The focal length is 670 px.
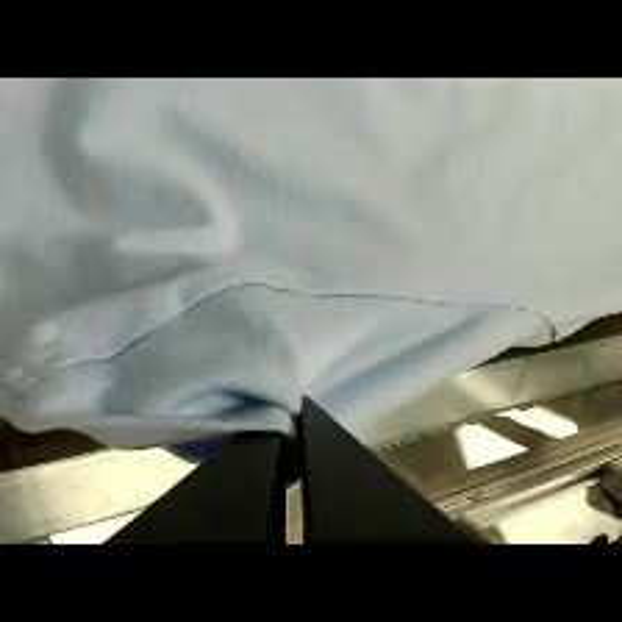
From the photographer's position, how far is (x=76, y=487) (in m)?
0.305

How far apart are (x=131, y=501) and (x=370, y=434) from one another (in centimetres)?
14.5

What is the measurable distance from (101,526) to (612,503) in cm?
42.4

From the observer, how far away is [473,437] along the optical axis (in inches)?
17.46

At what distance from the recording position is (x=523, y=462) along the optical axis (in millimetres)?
481

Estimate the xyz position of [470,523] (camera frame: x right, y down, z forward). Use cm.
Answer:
(12.1, 13.5, 44.7)

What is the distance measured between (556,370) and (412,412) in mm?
129

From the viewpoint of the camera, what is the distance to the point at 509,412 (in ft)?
1.493

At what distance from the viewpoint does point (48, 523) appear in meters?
0.303

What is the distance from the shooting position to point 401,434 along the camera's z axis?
1.340 ft

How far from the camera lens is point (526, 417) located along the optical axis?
1.533ft

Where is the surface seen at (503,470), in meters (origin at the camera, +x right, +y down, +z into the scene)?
(0.151, 0.105, 0.472)

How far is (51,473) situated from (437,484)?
25.0cm

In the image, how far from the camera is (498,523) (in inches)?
18.31

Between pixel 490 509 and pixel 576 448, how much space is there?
0.105 m

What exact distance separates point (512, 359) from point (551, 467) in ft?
0.373

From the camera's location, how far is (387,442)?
0.405 meters

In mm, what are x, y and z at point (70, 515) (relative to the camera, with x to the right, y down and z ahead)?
(-101, 89, 308)
